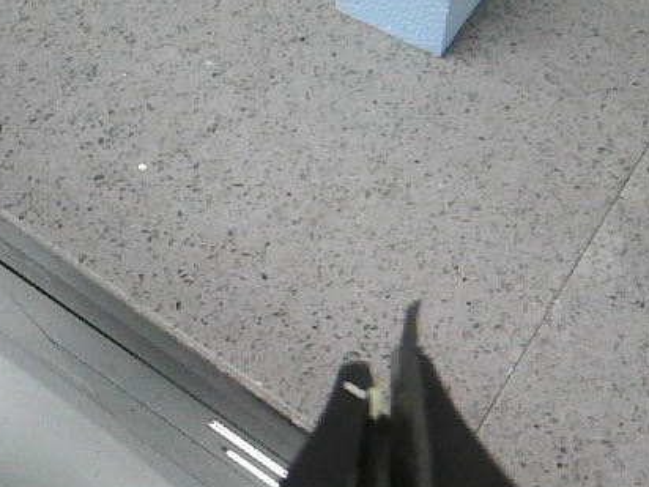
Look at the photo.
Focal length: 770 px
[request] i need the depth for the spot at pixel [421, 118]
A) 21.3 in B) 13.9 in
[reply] B) 13.9 in
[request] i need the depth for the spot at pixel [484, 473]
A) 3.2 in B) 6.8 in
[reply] A) 3.2 in
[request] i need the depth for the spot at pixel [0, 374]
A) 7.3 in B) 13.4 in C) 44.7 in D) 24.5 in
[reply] C) 44.7 in
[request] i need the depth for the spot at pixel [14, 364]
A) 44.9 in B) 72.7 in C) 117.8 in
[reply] A) 44.9 in
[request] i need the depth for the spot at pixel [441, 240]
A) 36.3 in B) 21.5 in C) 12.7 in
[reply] C) 12.7 in
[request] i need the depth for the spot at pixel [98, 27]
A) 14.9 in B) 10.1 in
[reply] A) 14.9 in
